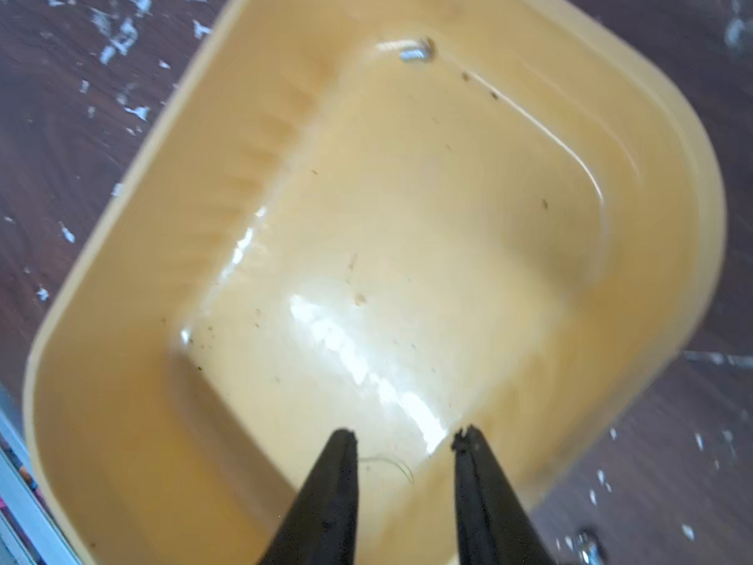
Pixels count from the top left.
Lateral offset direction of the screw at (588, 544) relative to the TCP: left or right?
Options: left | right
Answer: right
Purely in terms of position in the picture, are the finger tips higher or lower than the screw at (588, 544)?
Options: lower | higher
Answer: higher
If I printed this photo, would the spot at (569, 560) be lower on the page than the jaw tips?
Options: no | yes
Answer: yes
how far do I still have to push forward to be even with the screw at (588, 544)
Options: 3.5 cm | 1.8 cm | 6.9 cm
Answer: 3.5 cm
